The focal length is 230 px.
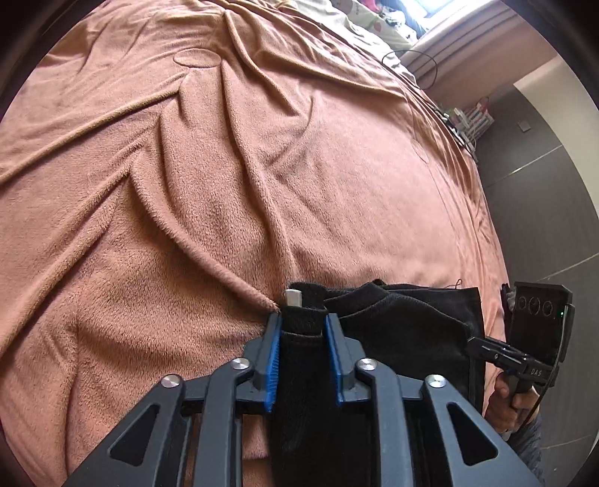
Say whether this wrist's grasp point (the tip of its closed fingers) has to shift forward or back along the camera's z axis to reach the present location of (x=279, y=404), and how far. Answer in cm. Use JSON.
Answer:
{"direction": "back", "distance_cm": 4.2}

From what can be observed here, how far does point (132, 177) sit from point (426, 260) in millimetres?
252

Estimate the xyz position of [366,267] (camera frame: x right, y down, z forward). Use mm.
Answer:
(46, 5, 158)

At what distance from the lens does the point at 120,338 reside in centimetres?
6.9

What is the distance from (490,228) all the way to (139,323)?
0.718 meters

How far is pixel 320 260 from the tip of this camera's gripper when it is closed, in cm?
3.7

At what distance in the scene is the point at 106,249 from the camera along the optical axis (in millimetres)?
79

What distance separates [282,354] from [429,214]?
256 millimetres

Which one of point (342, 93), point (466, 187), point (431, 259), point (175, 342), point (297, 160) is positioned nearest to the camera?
point (175, 342)

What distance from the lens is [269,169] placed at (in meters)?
0.142

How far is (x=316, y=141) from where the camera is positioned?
17.9 centimetres

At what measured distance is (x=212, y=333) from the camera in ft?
0.296

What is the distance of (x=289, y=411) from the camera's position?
9.0 cm

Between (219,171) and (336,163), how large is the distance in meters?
0.105

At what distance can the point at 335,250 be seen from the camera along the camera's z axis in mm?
147

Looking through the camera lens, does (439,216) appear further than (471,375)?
Yes

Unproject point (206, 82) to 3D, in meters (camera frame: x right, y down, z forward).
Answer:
(-0.083, -0.156, 0.144)

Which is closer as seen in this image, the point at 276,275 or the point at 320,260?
the point at 276,275

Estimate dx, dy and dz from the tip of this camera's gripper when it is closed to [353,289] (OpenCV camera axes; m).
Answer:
(0.031, -0.018, 0.001)

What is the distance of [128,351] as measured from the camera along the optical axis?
0.229ft

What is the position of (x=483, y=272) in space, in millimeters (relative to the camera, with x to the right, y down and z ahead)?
(320, 22, 312)

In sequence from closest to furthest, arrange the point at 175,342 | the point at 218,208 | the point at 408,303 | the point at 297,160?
the point at 175,342, the point at 218,208, the point at 408,303, the point at 297,160

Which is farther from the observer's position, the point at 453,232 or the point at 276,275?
the point at 453,232

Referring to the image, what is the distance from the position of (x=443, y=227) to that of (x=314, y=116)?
0.218 metres

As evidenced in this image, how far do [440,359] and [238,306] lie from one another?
14.6cm

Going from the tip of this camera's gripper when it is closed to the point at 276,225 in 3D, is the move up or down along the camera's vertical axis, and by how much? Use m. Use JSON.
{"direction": "up", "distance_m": 0.053}

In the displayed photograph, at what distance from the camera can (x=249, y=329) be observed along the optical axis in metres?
0.101
